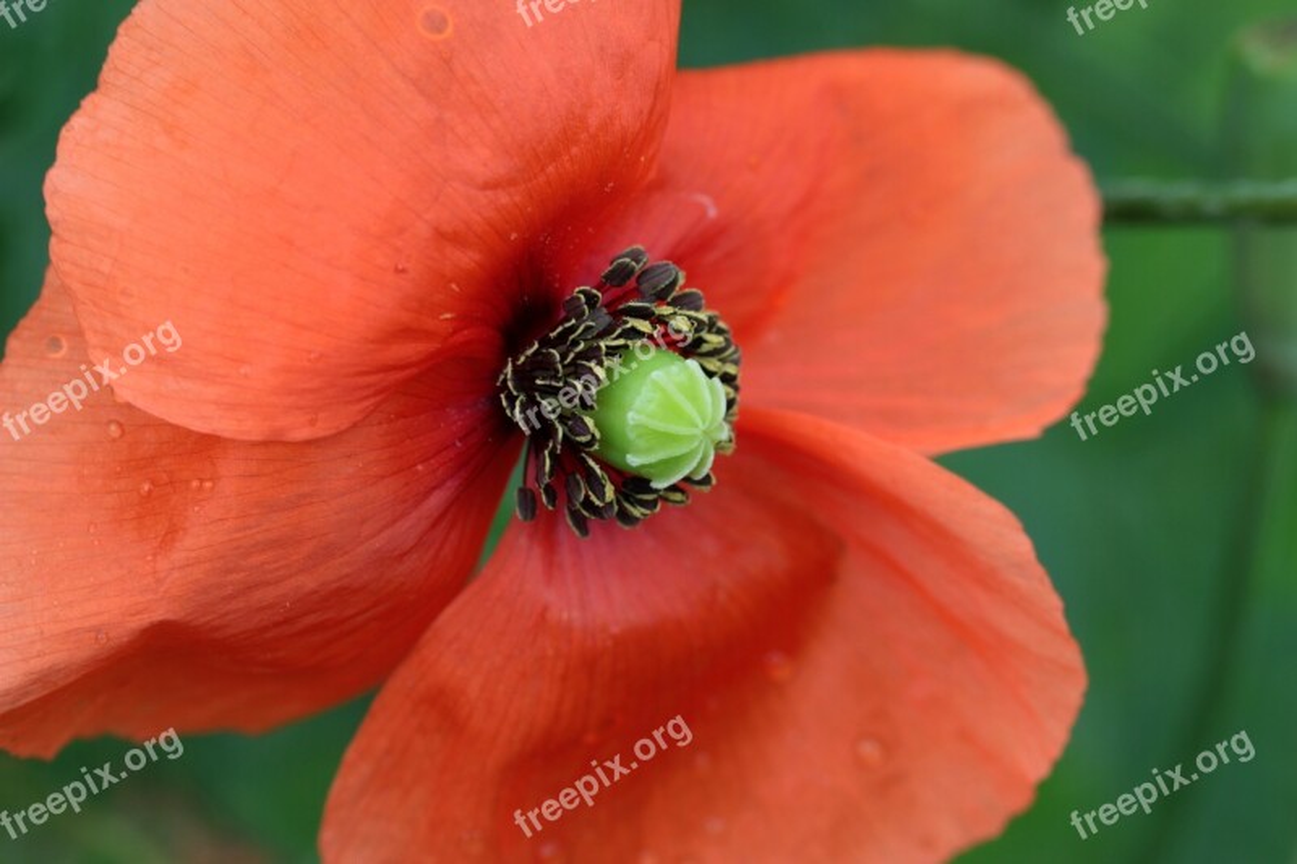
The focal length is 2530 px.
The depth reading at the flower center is 15 cm.
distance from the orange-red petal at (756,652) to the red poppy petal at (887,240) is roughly 3 cm
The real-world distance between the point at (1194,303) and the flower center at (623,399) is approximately 10 cm.
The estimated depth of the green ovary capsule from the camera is 15 cm.
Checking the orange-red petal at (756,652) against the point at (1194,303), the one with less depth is the orange-red petal at (756,652).
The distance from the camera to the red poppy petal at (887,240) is 17 cm.
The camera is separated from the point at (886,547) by 16 cm.
